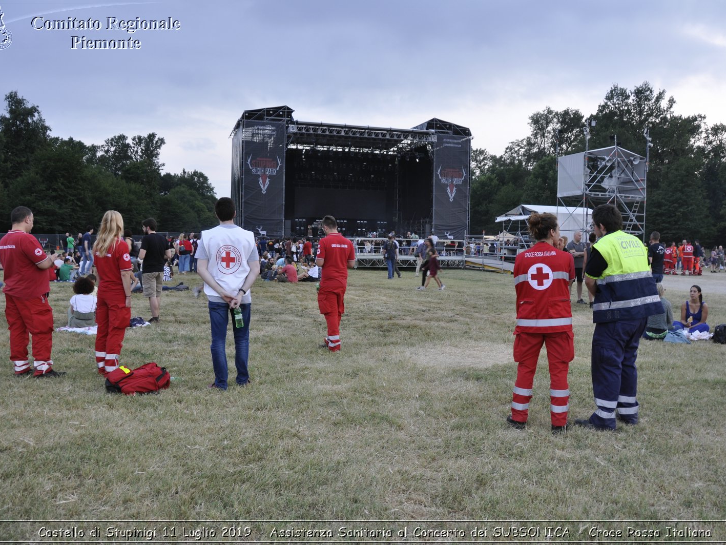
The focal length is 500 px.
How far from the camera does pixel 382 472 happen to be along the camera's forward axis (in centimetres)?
317

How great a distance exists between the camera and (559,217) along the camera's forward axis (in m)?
26.1

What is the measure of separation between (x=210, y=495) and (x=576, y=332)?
22.5 ft

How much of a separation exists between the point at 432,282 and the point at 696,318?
9.95 metres

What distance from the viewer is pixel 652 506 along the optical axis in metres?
2.79

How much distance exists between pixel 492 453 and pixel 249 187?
1016 inches

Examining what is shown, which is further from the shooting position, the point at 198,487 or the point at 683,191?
the point at 683,191

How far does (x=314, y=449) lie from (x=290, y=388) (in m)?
1.47

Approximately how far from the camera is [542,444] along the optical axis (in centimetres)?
360

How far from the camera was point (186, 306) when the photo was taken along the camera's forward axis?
1057 cm

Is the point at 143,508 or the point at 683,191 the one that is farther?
the point at 683,191

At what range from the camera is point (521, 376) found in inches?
153

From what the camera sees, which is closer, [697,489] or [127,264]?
[697,489]

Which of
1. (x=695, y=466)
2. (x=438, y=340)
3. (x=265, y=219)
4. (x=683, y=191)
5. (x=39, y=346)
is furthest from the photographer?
(x=683, y=191)

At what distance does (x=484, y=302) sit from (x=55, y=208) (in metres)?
40.9

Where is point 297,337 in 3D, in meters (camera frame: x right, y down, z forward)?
(-0.98, 0.98, 7.57)

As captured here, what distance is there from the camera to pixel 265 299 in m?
12.1

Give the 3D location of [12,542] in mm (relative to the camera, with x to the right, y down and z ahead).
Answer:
(-1638, 1264, 2400)

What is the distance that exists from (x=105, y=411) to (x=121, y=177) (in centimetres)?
6699

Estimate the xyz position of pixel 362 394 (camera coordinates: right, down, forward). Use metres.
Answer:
(0.00, 1.16, 4.80)

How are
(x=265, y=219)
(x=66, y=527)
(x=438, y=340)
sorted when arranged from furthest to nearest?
(x=265, y=219) > (x=438, y=340) > (x=66, y=527)

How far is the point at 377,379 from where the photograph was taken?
531cm

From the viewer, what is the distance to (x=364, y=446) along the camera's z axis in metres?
3.57
